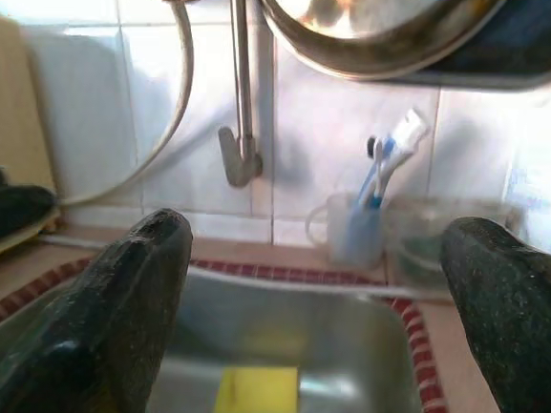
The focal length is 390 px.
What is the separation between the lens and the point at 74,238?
51.8cm

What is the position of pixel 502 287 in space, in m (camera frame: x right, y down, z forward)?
(0.044, 0.016, 0.073)

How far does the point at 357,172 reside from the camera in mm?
474

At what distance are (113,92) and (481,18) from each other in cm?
43.1

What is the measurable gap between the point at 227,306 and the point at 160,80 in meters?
0.295

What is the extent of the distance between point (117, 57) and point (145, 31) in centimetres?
5.1

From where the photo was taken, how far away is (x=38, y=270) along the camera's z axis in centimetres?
45.5

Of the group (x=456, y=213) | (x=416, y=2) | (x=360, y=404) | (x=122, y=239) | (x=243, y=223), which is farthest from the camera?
(x=243, y=223)

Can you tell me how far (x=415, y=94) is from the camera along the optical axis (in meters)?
0.433

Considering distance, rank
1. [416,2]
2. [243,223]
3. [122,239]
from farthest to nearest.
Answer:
1. [243,223]
2. [416,2]
3. [122,239]

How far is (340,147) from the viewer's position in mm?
469

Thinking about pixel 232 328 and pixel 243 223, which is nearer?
pixel 232 328

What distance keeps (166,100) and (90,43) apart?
122 millimetres

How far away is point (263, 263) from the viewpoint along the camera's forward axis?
47.5 cm

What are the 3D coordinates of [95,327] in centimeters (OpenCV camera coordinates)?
(-2.7, 1.8, 5.8)

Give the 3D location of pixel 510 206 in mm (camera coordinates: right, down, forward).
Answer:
(240, 0, 385)

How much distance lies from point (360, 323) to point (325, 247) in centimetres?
10.9

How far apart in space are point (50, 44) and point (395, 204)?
481 mm

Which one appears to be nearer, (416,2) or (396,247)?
(416,2)

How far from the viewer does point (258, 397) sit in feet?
1.444

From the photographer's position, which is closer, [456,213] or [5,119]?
[456,213]

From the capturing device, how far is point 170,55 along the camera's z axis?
0.478 metres

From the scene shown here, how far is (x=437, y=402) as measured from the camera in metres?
0.271
